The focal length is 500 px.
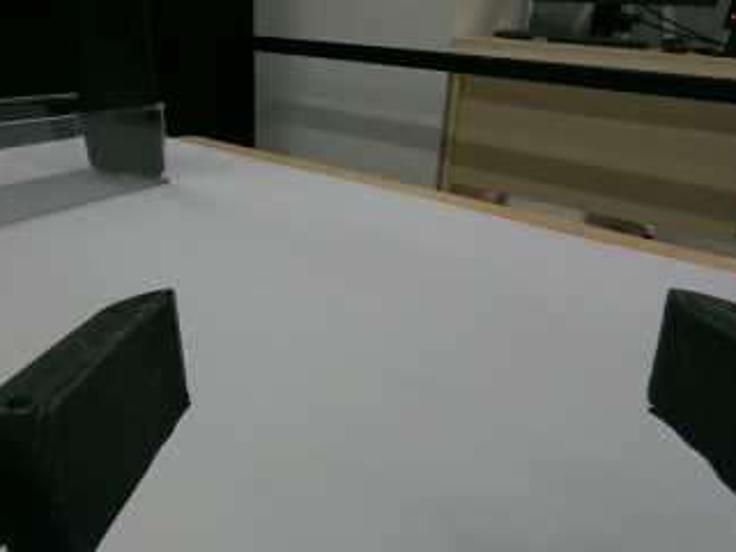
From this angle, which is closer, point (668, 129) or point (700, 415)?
point (700, 415)

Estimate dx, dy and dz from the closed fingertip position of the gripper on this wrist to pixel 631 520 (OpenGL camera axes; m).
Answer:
(0.083, -0.079, -0.061)

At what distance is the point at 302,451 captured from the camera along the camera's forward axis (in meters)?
0.196

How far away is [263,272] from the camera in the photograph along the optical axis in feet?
1.080

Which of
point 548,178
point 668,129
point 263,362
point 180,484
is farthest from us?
point 548,178

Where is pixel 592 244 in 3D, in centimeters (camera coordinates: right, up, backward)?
(18.0, 2.5, -39.9)

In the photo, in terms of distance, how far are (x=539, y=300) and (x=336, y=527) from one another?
20.0 centimetres

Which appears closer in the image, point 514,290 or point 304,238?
point 514,290

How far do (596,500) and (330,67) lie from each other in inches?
64.68

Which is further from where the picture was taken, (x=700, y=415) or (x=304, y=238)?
(x=304, y=238)

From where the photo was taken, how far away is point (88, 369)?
0.066m

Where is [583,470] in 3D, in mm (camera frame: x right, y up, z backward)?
(84, -76, -193)

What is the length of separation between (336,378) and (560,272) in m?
0.194

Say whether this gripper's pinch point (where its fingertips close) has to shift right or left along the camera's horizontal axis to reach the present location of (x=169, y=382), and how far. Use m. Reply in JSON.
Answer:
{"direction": "left", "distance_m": 0.045}

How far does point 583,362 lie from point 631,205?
1261 mm

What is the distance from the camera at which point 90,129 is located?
0.408m

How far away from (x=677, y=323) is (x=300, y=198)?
0.402 metres

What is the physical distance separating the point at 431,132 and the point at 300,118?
50.4 centimetres

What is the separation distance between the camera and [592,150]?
1.337 m

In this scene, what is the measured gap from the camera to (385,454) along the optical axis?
0.644 feet

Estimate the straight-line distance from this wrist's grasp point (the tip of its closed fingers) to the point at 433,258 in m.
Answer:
0.253

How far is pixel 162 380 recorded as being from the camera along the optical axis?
0.085 m

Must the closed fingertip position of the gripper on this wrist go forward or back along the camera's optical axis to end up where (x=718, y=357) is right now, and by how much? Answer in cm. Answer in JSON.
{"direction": "back", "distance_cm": 3.3}

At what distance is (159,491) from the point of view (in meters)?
0.177

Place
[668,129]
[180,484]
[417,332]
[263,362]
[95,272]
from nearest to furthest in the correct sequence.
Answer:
[180,484], [263,362], [417,332], [95,272], [668,129]

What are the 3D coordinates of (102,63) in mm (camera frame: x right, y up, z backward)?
(-237, 190, -445)

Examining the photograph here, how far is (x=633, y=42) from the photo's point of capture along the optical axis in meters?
1.401
